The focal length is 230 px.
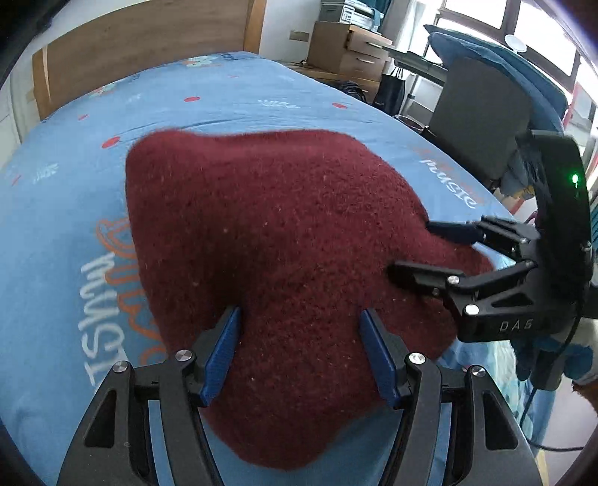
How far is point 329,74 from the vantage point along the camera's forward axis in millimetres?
1273

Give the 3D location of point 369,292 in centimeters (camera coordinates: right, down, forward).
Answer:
(3.9, 2.3, 12.6)

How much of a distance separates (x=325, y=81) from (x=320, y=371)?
5.767 feet

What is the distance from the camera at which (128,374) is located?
5.5 cm

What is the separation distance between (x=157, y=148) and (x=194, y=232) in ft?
0.292

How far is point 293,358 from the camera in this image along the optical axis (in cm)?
9.9

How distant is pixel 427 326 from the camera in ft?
0.430

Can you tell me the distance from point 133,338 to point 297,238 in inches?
5.35

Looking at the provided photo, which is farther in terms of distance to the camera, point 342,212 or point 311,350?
point 342,212

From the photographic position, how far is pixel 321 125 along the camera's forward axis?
38.9 centimetres

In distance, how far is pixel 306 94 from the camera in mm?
547

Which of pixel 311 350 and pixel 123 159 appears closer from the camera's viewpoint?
pixel 311 350

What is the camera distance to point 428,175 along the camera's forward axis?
348 mm

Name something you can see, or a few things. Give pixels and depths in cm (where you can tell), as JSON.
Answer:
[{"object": "dark red fuzzy knit garment", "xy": [272, 239], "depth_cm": 11.9}, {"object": "dark chair", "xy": [482, 111]}, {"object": "blue bed sheet", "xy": [56, 232]}]

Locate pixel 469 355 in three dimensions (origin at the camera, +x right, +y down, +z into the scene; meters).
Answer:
(0.158, 0.097, 0.156)

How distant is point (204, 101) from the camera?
0.420 meters

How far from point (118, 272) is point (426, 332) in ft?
0.793

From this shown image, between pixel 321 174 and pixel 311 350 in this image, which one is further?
pixel 321 174
